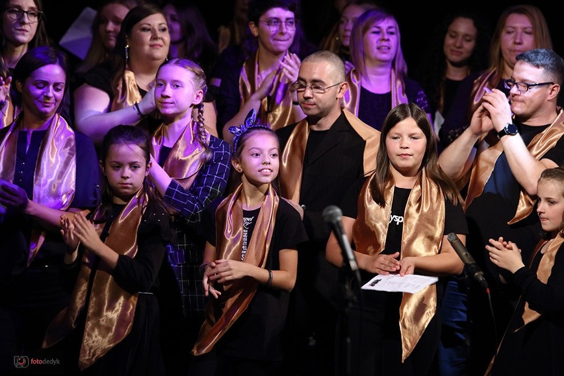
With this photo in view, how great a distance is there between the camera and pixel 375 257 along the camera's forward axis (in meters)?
7.45

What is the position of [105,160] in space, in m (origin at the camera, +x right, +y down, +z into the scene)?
(-0.86, -0.13, 8.16)

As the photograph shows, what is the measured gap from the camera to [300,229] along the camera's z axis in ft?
26.2

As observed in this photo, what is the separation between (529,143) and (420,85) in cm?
299

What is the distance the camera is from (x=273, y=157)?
26.6 feet

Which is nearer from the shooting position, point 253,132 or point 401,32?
point 253,132

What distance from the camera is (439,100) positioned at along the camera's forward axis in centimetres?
1165

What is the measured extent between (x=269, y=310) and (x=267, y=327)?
0.10m

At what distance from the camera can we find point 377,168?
796 cm

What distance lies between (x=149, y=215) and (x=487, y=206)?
5.92 feet

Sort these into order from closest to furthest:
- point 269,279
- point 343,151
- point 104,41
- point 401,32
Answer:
point 269,279
point 343,151
point 104,41
point 401,32

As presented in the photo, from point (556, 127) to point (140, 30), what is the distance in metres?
2.53

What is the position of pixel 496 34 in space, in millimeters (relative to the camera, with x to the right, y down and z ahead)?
(1321, -942, 10234)

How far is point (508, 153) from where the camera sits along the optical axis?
8.28 meters

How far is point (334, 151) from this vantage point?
9.09 m

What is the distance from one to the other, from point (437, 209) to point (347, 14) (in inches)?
165

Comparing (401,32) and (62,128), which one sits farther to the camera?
(401,32)

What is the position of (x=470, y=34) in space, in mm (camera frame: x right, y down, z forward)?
(1327, -1084, 11727)

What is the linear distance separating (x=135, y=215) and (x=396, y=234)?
127 centimetres

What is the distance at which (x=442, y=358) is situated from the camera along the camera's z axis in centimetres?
884

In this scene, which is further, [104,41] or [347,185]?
[104,41]

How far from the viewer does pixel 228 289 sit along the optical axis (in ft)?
25.6

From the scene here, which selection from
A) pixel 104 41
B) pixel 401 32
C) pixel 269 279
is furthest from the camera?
pixel 401 32
